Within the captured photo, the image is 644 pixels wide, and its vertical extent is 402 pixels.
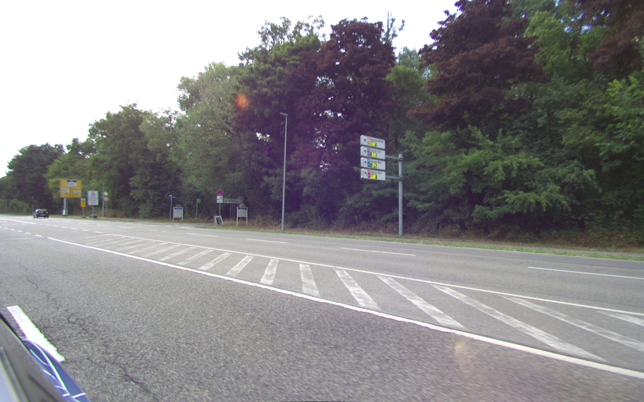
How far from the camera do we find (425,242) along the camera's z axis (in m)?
15.7

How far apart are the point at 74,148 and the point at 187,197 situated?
48.5m

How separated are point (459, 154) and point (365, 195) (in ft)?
22.1

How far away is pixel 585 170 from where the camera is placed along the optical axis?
13.3 m

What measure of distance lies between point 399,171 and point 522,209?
6.83 meters

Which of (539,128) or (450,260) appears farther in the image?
(539,128)

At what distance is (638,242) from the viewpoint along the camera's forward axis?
1319cm

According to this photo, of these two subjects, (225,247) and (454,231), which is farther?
(454,231)

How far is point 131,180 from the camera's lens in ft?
180

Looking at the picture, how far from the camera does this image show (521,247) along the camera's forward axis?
44.4 feet

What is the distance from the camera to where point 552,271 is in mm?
7700

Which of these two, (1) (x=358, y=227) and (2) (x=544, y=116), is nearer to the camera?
(2) (x=544, y=116)

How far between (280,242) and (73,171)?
76.9 meters

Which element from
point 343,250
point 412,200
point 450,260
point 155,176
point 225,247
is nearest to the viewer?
point 450,260

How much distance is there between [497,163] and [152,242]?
1627cm

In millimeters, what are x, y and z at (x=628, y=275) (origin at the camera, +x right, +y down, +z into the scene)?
(6803, 1609, 7316)

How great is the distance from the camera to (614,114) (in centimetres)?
1362

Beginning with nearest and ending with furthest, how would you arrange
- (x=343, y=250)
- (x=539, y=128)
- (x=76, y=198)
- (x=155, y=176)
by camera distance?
(x=343, y=250) → (x=539, y=128) → (x=155, y=176) → (x=76, y=198)

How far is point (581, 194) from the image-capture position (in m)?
14.9

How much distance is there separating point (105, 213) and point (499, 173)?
61.6 meters

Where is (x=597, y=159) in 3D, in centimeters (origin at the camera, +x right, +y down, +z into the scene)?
(1274, -178, 1521)

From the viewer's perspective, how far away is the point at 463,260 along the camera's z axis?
31.1 feet

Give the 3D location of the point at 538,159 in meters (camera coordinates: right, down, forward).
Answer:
(9.31, -1.63, 14.07)
